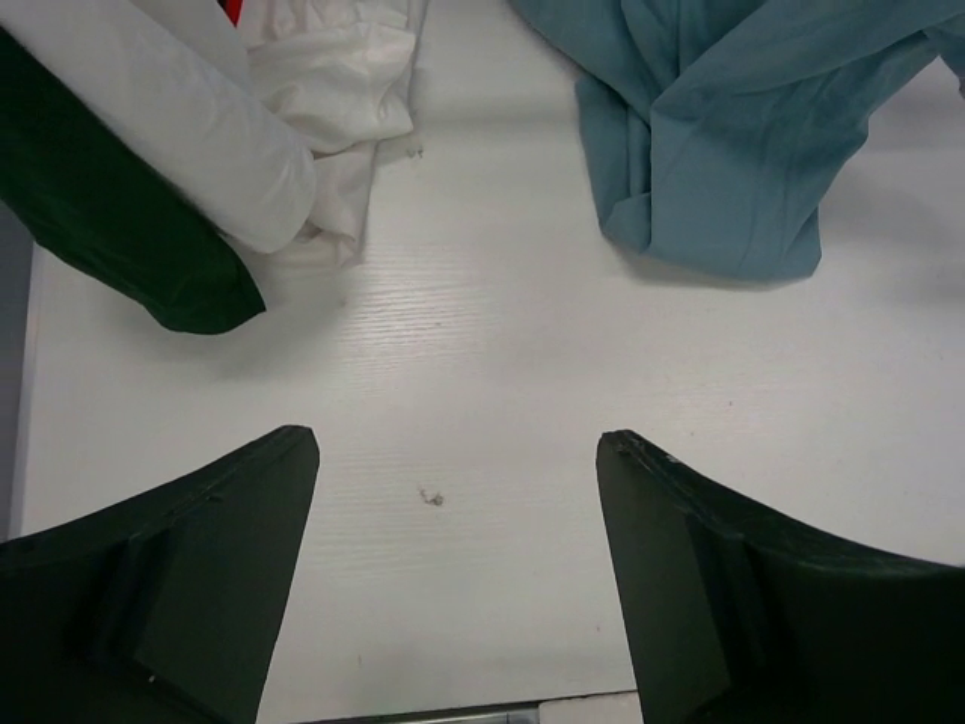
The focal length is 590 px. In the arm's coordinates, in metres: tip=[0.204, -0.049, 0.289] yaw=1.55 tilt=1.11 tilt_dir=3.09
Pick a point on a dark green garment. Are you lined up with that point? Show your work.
Dark green garment: at (85, 195)
Spot straight below the gripper: (438, 482)
Gap right in the picture ≈ -0.170 m
Gap up in the picture ≈ 0.122 m
Picture right, in the arm's axes = (cos(yaw), sin(yaw)) = (cos(1.55), sin(1.55)) = (0.021, 1.000)
Picture up, in the arm's axes = (-sin(yaw), cos(yaw)) = (-1.000, 0.021)
Move = gap right × picture right + gap up × picture up = -0.170 × (0.021, 1.000) + 0.122 × (-1.000, 0.021) = (-0.126, -0.167) m
Target = tip + move = (0.204, -0.049) + (-0.126, -0.167) = (0.078, -0.216) m
Length of the move = √((-0.126)² + (-0.167)²) = 0.209 m
Lined up (within 0.02 m)? 0.209 ≥ 0.02, so no
